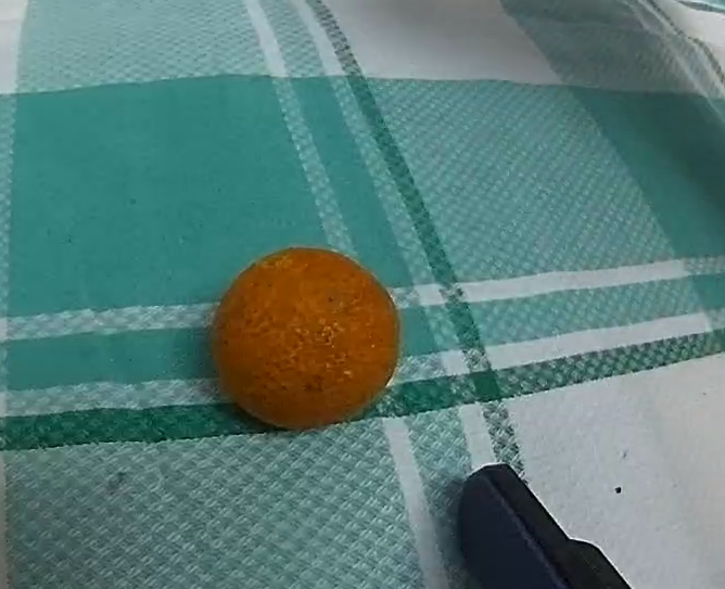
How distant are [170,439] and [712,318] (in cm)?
14.1

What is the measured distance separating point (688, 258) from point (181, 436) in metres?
0.145

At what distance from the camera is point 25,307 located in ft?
0.395

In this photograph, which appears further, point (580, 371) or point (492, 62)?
point (492, 62)

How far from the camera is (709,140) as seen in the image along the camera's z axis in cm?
21.7

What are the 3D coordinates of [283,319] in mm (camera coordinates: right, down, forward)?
(-13, 4, 107)

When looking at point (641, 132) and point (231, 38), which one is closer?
point (231, 38)

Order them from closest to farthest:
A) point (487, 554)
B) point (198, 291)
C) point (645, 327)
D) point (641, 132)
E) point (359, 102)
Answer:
point (487, 554), point (198, 291), point (645, 327), point (359, 102), point (641, 132)

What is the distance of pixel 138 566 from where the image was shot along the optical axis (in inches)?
3.88

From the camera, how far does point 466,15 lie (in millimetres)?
224

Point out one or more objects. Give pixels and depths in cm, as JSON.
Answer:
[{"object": "green-and-white checked cloth", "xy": [142, 125], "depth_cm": 15.7}, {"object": "orange fruit", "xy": [307, 336], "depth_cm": 10.6}]

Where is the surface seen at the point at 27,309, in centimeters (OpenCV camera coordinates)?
(-6.5, 0.3, 12.0)

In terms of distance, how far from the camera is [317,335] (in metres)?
0.107

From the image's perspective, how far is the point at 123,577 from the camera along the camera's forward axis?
3.81 inches

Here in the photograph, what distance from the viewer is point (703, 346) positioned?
0.520ft

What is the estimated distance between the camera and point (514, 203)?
170 mm

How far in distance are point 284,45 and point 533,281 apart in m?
0.099

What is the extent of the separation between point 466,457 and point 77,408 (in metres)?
0.073
